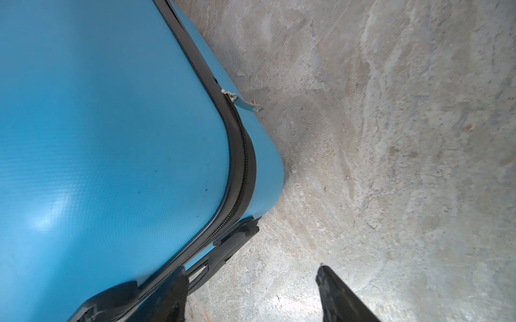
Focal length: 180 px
Which edge should a side-to-side scan start from, right or left, if the black carry handle at column 232, row 240 is meant to come ahead of the luggage at column 142, row 170? -> right
If this photo were mirrored horizontally, would the black carry handle at column 232, row 240 appear to the right or left of the luggage at column 142, row 170? -> left
Using a heat-style depth colormap where near is light and far is dark, would the black carry handle at column 232, row 240 or the luggage at column 142, row 170 be the lighter patch? Answer the luggage at column 142, row 170 or the black carry handle at column 232, row 240. -> the luggage
Subtracting the camera distance of the luggage at column 142, row 170 from that of the black carry handle at column 232, row 240, is the result negative or positive? -> positive
